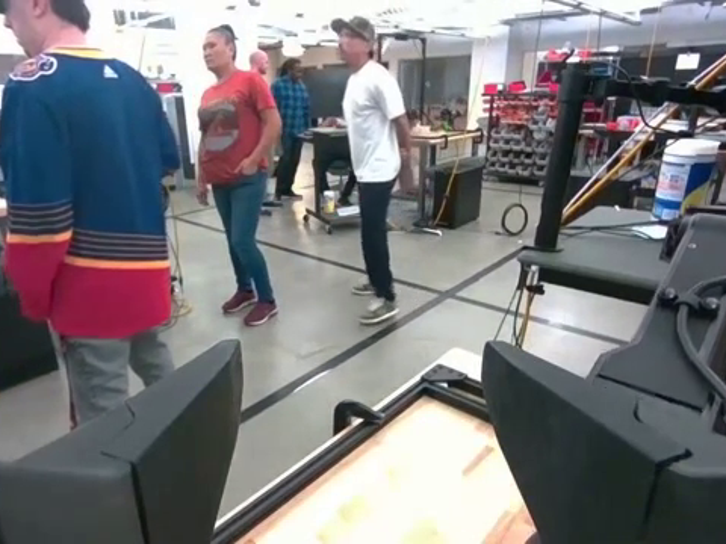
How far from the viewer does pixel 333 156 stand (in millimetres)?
4808

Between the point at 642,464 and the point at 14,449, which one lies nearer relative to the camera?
the point at 642,464

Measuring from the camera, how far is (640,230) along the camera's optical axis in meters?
1.31

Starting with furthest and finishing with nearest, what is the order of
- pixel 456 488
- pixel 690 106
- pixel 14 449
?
pixel 14 449, pixel 690 106, pixel 456 488

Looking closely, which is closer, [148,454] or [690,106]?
[148,454]

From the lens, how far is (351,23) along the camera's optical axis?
2.73m

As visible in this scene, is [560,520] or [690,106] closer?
[560,520]

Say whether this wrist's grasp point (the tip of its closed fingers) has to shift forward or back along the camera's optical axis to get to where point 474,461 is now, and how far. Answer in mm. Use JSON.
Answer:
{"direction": "forward", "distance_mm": 633}

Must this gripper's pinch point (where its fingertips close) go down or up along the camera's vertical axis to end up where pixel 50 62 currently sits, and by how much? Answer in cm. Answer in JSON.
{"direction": "up", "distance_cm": 45.9}

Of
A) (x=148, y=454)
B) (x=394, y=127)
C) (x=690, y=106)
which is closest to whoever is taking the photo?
(x=148, y=454)

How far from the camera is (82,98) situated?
97.8 cm

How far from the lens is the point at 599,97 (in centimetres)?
106.3

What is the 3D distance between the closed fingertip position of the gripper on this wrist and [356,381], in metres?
2.49

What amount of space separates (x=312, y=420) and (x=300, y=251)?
2434 millimetres

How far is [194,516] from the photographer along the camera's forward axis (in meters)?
0.07

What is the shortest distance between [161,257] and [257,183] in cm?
167.5

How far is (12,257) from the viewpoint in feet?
3.15

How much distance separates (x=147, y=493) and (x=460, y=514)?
0.68m

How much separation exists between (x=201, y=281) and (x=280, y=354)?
1316mm

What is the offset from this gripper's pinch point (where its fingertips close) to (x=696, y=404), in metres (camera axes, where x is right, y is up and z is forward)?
(0.202, -0.061, 0.204)

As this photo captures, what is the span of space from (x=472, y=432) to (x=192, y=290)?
10.270ft

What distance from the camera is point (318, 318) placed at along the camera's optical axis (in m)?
3.21

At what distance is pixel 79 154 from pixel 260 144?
67.78 inches

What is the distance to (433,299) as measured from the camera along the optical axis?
3.50 metres

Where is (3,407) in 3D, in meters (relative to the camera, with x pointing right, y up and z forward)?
(-1.753, -0.661, 2.218)

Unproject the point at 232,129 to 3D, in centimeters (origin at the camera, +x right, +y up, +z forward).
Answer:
(-70.7, 76.9, 258.5)

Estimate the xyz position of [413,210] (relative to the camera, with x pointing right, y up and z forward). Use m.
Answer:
(0.522, 0.649, 5.273)
